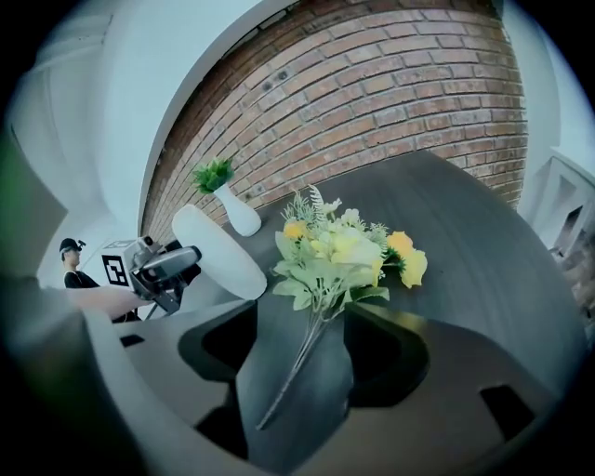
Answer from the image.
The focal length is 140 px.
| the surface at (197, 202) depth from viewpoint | 88.9 cm |
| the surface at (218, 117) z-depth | 47.7 cm |
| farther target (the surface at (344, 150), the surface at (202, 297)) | The surface at (344, 150) |
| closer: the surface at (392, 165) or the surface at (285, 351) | The surface at (285, 351) |
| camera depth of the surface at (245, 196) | 75.3 cm |
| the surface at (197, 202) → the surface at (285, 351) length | 110.0 cm |
